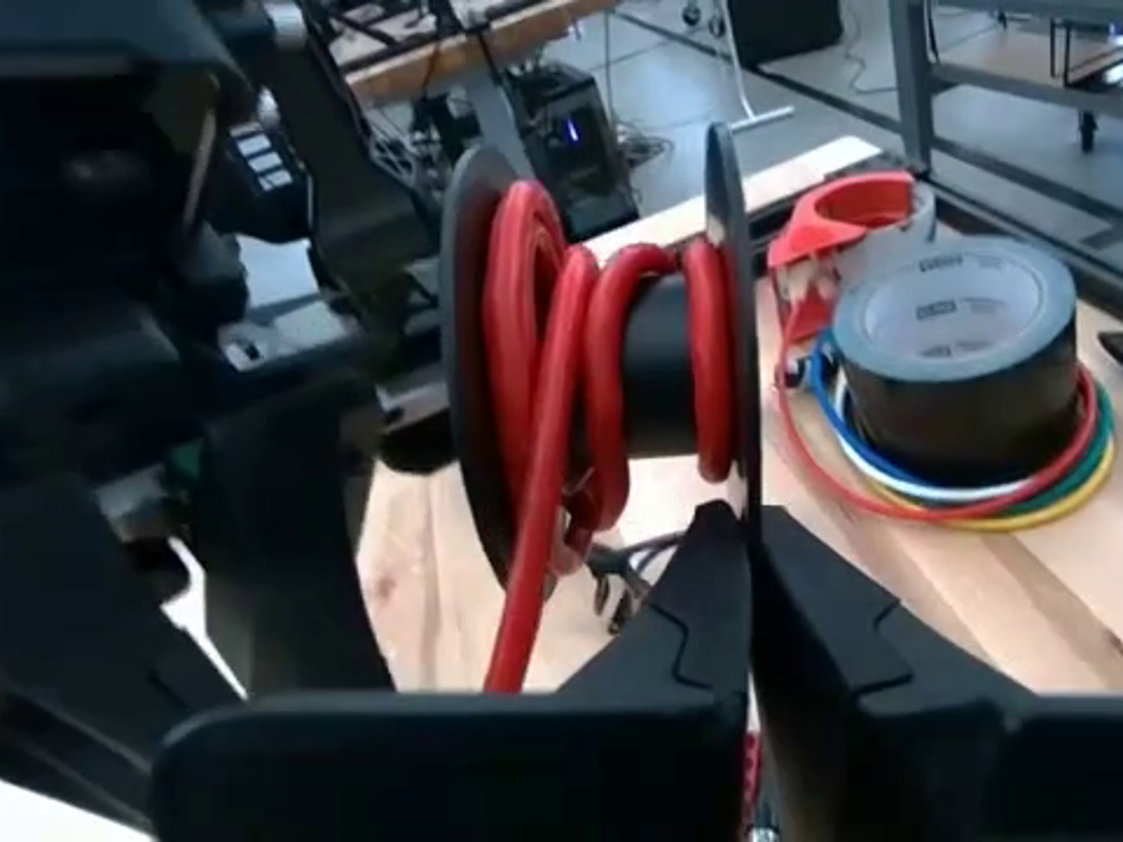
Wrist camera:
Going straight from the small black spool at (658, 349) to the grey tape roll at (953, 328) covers 11.2 inches.
